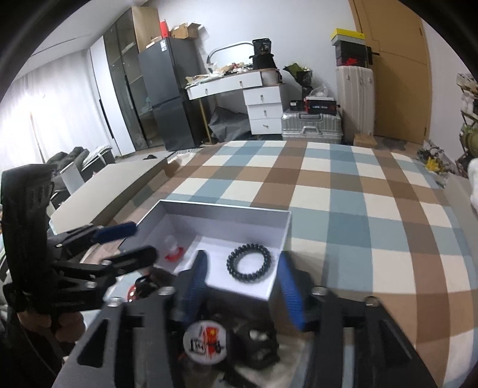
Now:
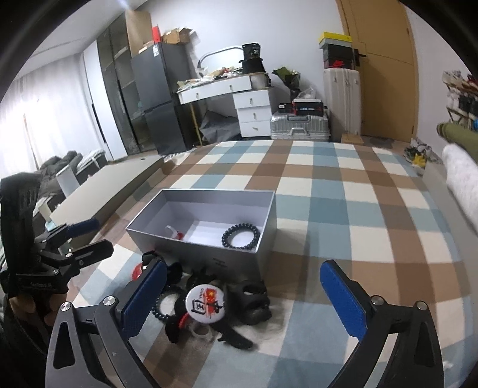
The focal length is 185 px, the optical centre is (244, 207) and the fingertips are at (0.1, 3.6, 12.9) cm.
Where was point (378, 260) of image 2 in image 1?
[400, 291]
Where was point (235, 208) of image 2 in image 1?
[244, 226]
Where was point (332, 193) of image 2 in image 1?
[352, 208]
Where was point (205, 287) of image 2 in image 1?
[205, 325]
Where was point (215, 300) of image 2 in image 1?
[216, 340]
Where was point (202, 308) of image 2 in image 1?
[202, 348]
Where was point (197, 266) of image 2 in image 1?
[198, 296]
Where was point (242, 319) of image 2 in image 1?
[246, 363]
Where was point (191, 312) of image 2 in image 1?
[189, 352]
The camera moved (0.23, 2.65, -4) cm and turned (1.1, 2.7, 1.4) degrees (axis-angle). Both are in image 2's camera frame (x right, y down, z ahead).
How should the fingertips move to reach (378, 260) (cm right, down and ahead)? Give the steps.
Match in image 1: (400, 291)
Lens distortion: too large to triangulate
Estimated depth: about 18.2 cm
Right of the camera: about 16.9 cm
Down from the camera: about 6.7 cm
From the fingertips = (right, down, depth) - fingertips = (16.9, 6.7, 18.2) - (0.1, 3.6, 12.9) = (16.8, 3.1, 5.3) cm
Is that point where the fingertips would close? no
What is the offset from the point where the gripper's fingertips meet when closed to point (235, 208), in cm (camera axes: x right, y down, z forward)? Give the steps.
Match in image 1: (244, 226)
Lens distortion: small
Corrected for the turn = (244, 226) rotated by (-1.1, -2.7, -1.4) degrees = (236, 230)
Shift in y = 230 - 208 = 22 px
Pixels from centre = 230 - 207 = 23 px
Depth = (focal length * move down - pixels from centre * move ahead) / shift = (185 * 2.65 - 23 * (-4)) / 22 = (490.25 - (-92)) / 22 = 582.25 / 22 = 26.5 cm
Right of the camera = (x - centre x) * depth / focal length = (235 - 244) * 26.5 / 185 = -1.3 cm
Down from the camera = (y - centre y) * depth / focal length = (208 - 207) * 26.5 / 185 = 0.1 cm
From the fingertips = (right, down, depth) - fingertips = (-1.3, 0.1, 26.5) - (0.1, 3.6, 12.9) = (-1.4, -3.5, 13.6) cm
Is that point where the fingertips would close? no
